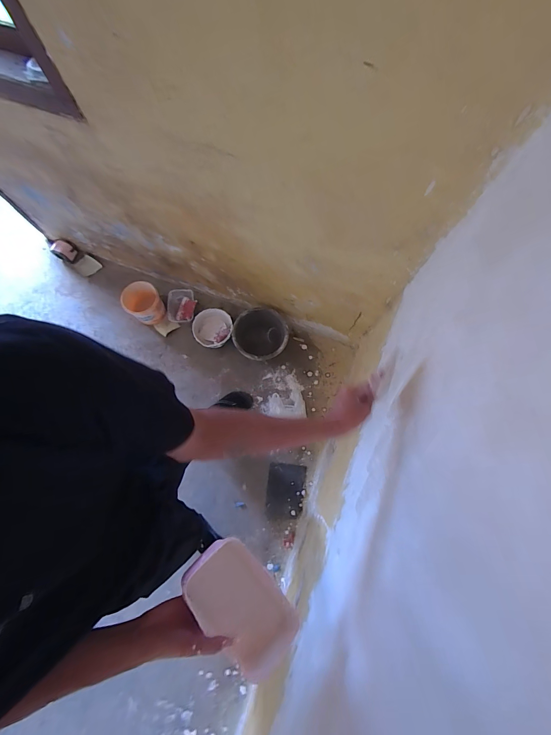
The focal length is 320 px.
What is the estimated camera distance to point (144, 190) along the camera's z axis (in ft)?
3.293

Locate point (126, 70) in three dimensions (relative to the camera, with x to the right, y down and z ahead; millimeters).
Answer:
(-315, -626, 678)

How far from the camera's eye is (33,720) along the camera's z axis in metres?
1.201

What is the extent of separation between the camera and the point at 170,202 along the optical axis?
1.011 metres

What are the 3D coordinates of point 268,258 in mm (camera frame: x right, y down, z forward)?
(-24, -381, 1125)

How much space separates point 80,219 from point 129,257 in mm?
254

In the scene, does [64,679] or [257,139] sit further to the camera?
[257,139]

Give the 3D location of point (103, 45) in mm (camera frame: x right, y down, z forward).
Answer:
(-342, -641, 641)

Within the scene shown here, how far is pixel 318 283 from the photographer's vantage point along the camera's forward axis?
1.164 meters

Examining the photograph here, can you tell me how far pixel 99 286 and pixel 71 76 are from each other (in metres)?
1.075

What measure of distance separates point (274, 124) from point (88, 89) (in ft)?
1.494

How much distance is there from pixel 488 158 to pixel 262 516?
4.523 feet

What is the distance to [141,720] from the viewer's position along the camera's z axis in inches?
48.14

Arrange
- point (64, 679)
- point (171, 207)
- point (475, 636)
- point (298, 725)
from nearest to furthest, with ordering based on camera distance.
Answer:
point (64, 679) → point (475, 636) → point (298, 725) → point (171, 207)

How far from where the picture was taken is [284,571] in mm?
1309

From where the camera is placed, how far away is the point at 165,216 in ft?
3.628

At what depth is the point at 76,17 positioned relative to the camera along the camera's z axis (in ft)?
1.985

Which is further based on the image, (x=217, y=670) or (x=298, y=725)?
(x=217, y=670)

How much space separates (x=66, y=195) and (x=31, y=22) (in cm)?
67.4

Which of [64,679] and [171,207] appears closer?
[64,679]

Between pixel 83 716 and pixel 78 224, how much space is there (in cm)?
197.0

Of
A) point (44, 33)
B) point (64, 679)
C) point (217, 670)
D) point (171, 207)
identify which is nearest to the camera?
point (64, 679)

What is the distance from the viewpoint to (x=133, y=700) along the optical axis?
123.6 centimetres
